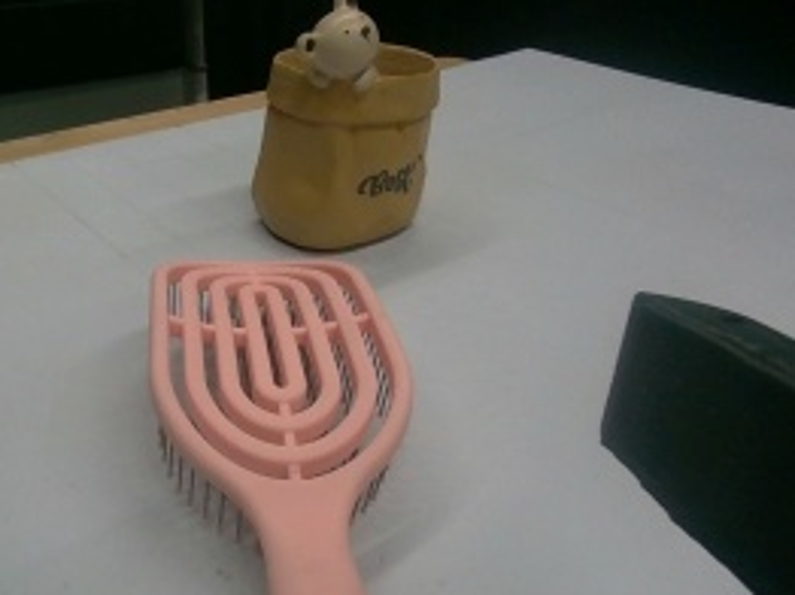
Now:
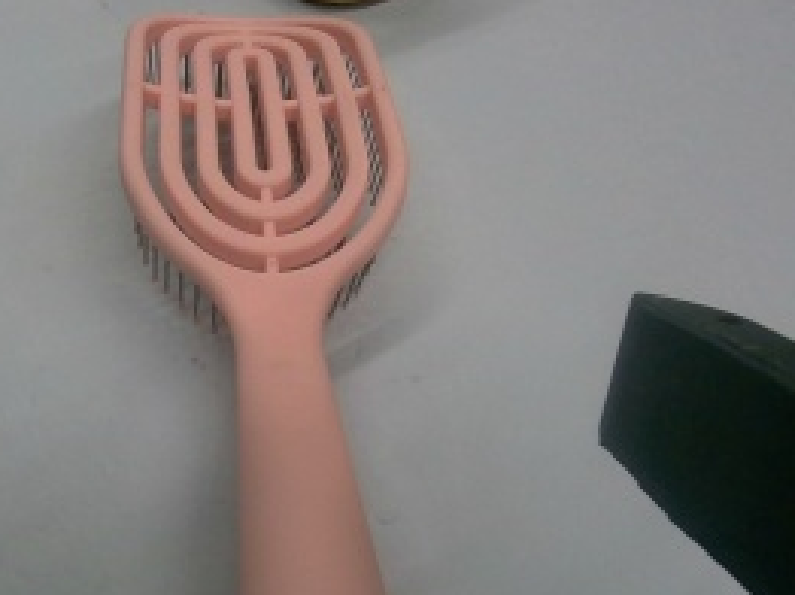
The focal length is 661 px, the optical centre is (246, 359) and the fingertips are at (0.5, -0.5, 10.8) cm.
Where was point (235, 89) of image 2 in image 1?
[248, 319]
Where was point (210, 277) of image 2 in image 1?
[236, 484]
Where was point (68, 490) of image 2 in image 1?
out of view
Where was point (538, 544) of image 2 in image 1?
out of view
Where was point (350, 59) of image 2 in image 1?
[347, 292]
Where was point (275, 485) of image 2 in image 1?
out of view
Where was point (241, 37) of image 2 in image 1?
[249, 277]
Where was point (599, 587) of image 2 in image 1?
out of view
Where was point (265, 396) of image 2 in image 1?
out of view
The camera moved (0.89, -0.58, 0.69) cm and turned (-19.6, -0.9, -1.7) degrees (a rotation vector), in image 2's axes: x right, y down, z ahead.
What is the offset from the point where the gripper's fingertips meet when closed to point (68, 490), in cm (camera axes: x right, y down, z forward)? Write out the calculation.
Same point in image 1: out of view, so can't triangulate
Depth ~ 15.1 cm
Right of the camera = (x - centre x) * depth / focal length = (68 - 246) * 15.1 / 661 = -4.1 cm
Down from the camera = (y - centre y) * depth / focal length = (490 - 359) * 15.1 / 661 = 3.0 cm
Offset = (right, down, depth) - fingertips = (-4.1, 3.0, 15.1) - (0.5, -0.5, 10.8) = (-4.6, 3.5, 4.3) cm
Is that point where the fingertips would close? no
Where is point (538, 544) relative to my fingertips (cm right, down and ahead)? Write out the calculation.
Same point in image 1: out of view, so can't triangulate
Depth ~ 14.6 cm
Right of the camera = (x - centre x) * depth / focal length = (538 - 246) * 14.6 / 661 = 6.4 cm
Down from the camera = (y - centre y) * depth / focal length = (544 - 359) * 14.6 / 661 = 4.1 cm
Offset = (right, down, depth) - fingertips = (6.4, 4.1, 14.6) - (0.5, -0.5, 10.8) = (5.9, 4.6, 3.8) cm
Is that point where the fingertips would close? no
